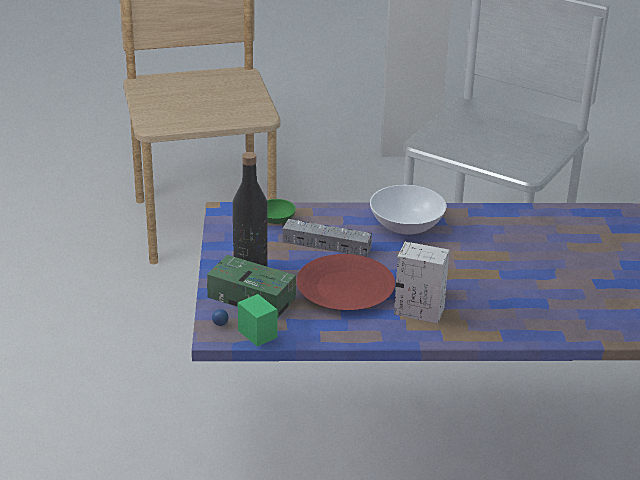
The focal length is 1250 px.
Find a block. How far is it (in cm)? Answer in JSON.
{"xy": [257, 320], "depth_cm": 254.7}
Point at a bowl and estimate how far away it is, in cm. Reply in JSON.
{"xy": [407, 208], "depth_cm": 303.8}
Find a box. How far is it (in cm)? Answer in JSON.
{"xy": [327, 237], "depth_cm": 287.7}
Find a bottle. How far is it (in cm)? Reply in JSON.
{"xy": [250, 216], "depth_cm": 268.8}
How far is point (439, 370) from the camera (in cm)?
349.5
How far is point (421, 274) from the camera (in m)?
2.610
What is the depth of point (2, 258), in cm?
392.7
